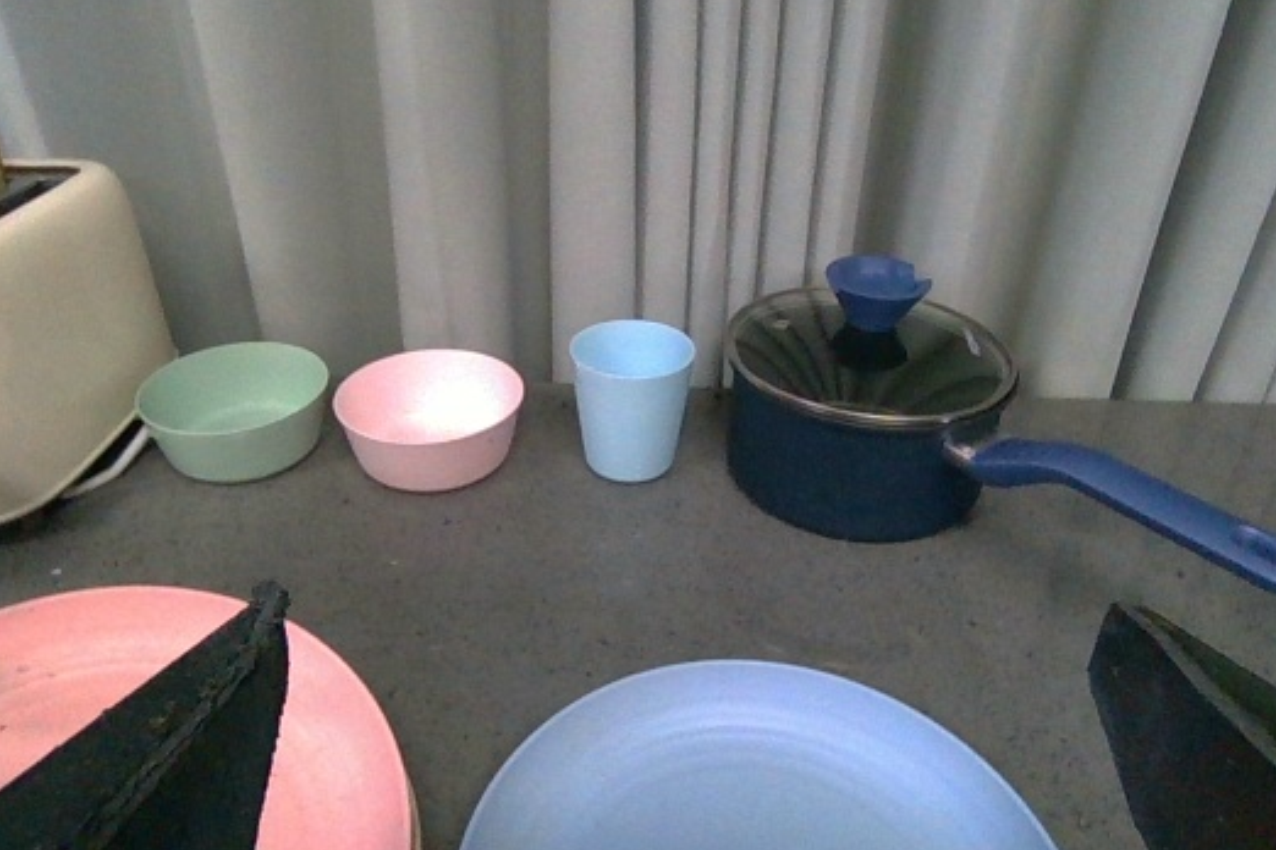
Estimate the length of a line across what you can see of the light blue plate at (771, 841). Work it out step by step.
Actual size ≈ 21.4 cm
Opposite edges: (470, 823), (1040, 823)
Apparent size = 1040 - 470 = 570 px
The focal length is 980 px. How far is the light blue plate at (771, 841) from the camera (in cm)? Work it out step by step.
Distance from the camera = focal length · actual size / apparent size = 980 · 21.4 / 570 = 36.8 cm
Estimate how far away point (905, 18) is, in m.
0.591
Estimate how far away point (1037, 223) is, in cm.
66.3
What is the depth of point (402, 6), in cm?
56.4
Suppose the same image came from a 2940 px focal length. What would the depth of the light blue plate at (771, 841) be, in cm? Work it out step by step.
Distance from the camera = focal length · actual size / apparent size = 2940 · 21.4 / 570 = 110.4 cm
